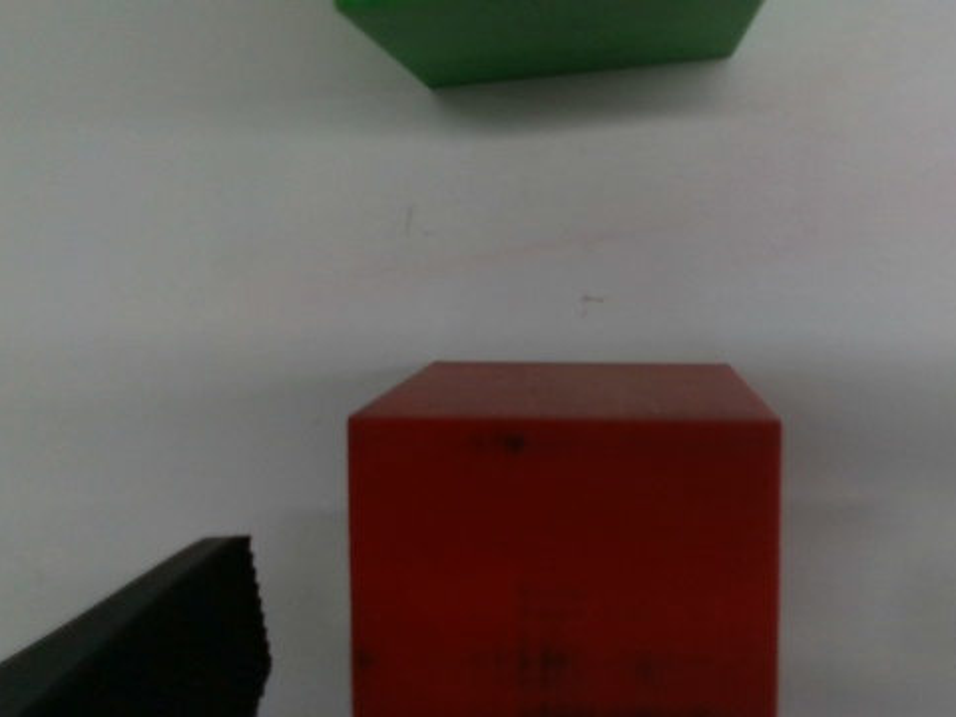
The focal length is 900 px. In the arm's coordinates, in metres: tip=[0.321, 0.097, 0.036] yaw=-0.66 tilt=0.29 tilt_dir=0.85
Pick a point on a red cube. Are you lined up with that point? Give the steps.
Red cube: pixel (562, 538)
Spot straight below the gripper: (629, 606)
Gap right in the picture ≈ -0.008 m
Gap up in the picture ≈ 0.015 m
Picture right, in the arm's axes = (cos(yaw), sin(yaw)) = (cos(-0.66), sin(-0.66)) = (0.790, -0.613)
Picture up, in the arm's axes = (-sin(yaw), cos(yaw)) = (0.613, 0.790)
Move = gap right × picture right + gap up × picture up = -0.008 × (0.790, -0.613) + 0.015 × (0.613, 0.790) = (0.003, 0.017) m
New position = tip + move = (0.321, 0.097) + (0.003, 0.017) = (0.324, 0.114) m
Length of the move = √(0.003² + 0.017²) = 0.017 m
Lined up (within 0.02 m)? 0.017 < 0.02, so yes
